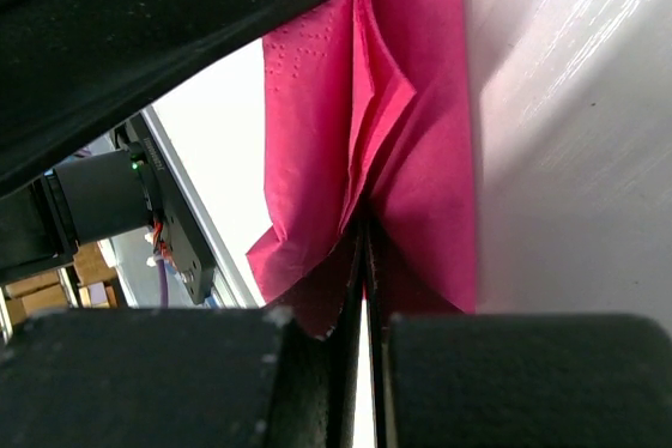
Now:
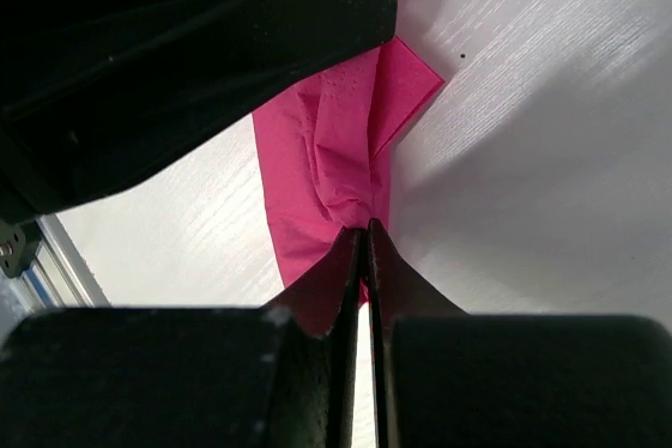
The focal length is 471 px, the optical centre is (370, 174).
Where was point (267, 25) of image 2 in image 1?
moved
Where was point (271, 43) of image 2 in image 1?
moved
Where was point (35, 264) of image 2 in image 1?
[212, 288]
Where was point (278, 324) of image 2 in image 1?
on the gripper
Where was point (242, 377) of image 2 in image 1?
on the gripper
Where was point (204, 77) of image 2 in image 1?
moved
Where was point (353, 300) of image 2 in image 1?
on the gripper
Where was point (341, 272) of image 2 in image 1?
on the gripper
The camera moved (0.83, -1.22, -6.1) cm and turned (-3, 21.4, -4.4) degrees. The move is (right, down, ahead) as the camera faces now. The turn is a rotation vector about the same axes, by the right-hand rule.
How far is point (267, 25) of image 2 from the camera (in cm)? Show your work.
In image 1: it moved, so can't triangulate
Depth by eye ≈ 9.2 cm
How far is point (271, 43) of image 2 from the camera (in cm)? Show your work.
In image 1: it moved, so can't triangulate
Depth by eye ≈ 9.6 cm
